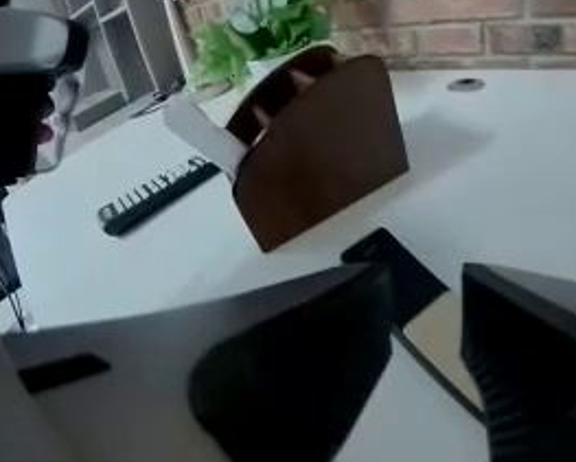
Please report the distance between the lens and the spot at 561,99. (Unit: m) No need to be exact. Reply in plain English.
0.28 metres, roughly.
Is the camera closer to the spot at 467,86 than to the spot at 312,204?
no
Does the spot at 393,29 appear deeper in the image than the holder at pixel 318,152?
yes
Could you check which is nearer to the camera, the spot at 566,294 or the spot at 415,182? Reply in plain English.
I'd say the spot at 566,294.
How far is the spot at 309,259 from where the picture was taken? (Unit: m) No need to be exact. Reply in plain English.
0.28 metres or so.
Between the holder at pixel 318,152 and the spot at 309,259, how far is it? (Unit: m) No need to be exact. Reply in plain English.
Close to 0.08 metres.
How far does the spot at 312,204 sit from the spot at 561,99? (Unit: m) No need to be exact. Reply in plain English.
The distance is about 0.33 metres.
